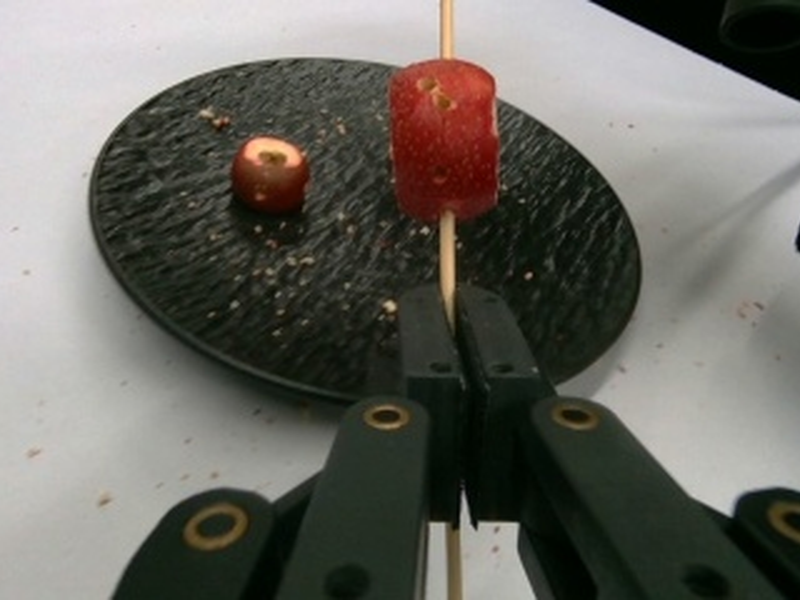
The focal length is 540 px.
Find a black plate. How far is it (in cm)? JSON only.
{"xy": [271, 288], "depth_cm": 17.9}
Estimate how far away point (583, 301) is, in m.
0.19
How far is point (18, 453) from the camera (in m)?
0.14
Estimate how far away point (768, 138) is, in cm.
36.4
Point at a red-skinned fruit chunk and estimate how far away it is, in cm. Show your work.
Position in the image: (271, 166)
Opposite edges: (231, 176), (308, 176)
Size in pixels = 308 - 231 = 77 px
Physical size ≈ 2.9 cm
Depth = focal length · physical size / size in pixels = 540 · 2.9 / 77 = 20.3 cm
